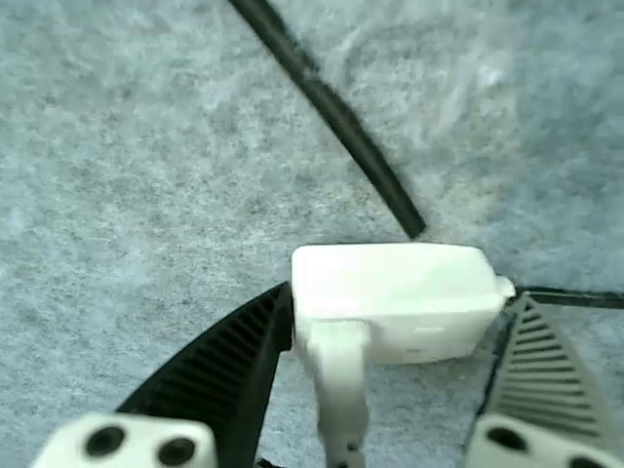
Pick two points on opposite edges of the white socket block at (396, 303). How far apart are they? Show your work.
True size ≈ 4.9 cm
Endpoints: (294, 303), (504, 303)
Size in pixels = 504 - 294 = 210 px
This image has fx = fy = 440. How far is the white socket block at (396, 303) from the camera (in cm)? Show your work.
Distance from the camera = focal length × true size / size in pixels = 440 × 4.9 / 210 = 10.3 cm
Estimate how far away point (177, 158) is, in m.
0.10
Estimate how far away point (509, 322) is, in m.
0.10
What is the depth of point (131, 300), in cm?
14.5
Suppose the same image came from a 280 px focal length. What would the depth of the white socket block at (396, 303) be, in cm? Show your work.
Distance from the camera = focal length × true size / size in pixels = 280 × 4.9 / 210 = 6.5 cm
